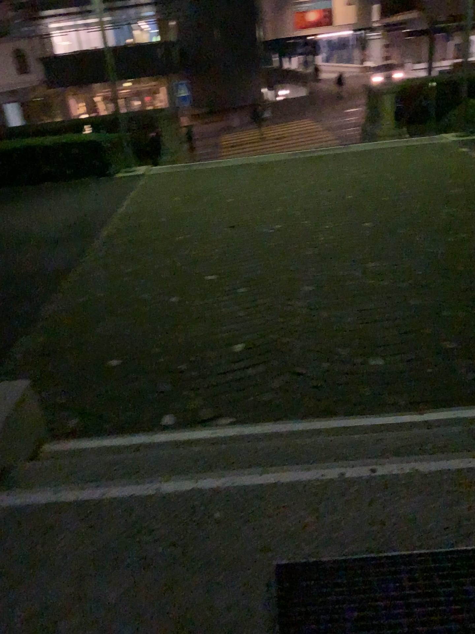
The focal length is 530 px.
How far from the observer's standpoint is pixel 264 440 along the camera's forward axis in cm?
233

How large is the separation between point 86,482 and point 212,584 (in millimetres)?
755

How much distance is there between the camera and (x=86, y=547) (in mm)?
1671

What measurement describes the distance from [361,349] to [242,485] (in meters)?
1.76

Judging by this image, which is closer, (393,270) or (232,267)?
(393,270)

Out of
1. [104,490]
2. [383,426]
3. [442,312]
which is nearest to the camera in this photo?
[104,490]

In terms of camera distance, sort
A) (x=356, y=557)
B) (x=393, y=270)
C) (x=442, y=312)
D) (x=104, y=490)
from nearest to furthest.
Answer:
1. (x=356, y=557)
2. (x=104, y=490)
3. (x=442, y=312)
4. (x=393, y=270)

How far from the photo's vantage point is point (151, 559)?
5.26 feet

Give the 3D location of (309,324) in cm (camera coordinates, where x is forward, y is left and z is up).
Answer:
(374, -52, -10)

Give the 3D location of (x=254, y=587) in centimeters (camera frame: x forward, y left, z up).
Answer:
(147, -5, -77)

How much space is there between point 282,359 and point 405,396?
82 centimetres

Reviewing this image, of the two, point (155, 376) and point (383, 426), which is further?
point (155, 376)

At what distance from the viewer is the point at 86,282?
4969mm

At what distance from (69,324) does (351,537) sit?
312 cm

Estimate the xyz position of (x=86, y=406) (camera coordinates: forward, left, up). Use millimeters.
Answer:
(3080, 875, -560)

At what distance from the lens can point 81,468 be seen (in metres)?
2.22

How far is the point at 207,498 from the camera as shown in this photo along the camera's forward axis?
1.81 meters

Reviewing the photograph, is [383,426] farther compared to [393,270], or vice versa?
[393,270]

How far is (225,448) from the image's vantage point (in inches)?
89.0

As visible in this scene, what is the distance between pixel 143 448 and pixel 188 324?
1.64 meters

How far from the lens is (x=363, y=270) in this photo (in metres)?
4.53

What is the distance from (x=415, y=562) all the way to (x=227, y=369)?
1.95m

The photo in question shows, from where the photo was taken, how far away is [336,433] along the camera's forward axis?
237 centimetres
